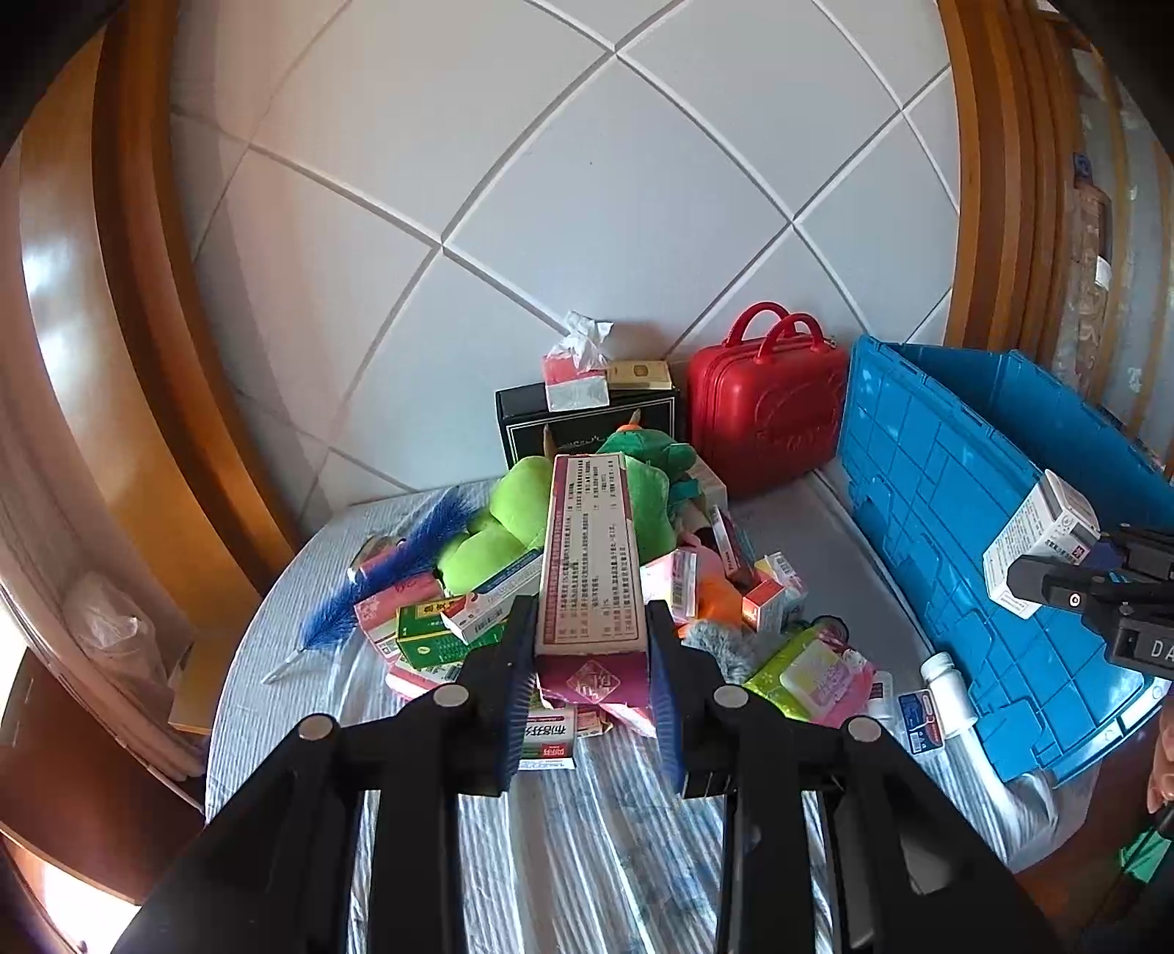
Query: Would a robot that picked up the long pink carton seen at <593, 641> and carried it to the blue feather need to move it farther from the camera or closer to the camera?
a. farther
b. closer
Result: a.
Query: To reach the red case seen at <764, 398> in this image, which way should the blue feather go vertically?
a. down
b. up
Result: b.
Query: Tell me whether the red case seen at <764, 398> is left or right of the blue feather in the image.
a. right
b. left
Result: a.
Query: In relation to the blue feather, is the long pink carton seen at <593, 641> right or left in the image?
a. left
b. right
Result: b.
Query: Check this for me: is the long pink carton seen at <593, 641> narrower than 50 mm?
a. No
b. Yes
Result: b.
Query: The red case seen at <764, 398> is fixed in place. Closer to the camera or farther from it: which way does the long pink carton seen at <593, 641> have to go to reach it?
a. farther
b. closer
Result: a.
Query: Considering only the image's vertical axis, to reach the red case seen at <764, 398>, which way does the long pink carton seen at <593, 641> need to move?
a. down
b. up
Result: b.
